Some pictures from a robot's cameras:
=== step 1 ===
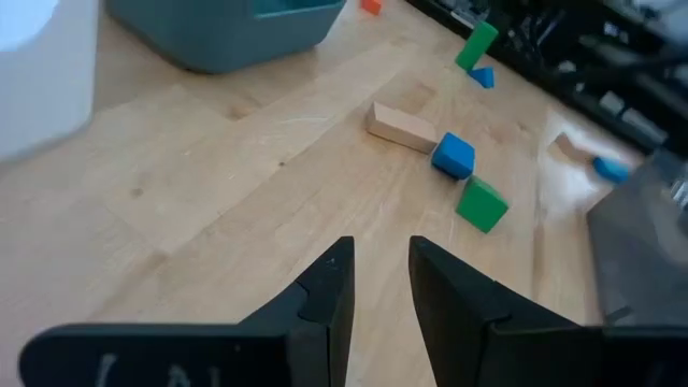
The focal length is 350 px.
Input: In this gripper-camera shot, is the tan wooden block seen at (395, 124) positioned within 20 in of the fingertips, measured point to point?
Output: Yes.
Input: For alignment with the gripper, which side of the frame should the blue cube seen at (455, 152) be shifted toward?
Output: Left.
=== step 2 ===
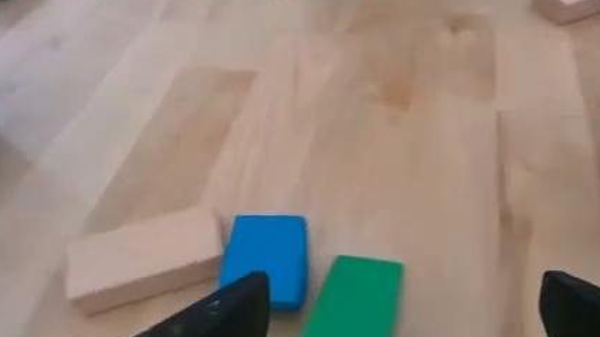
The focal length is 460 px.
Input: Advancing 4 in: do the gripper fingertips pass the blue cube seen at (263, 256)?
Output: Yes.
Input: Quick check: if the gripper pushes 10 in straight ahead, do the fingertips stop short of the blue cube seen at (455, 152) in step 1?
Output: No.
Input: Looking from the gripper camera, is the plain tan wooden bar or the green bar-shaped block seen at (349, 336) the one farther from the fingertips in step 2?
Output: The plain tan wooden bar.
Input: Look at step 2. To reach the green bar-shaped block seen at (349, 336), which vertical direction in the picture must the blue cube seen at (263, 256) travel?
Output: Down.
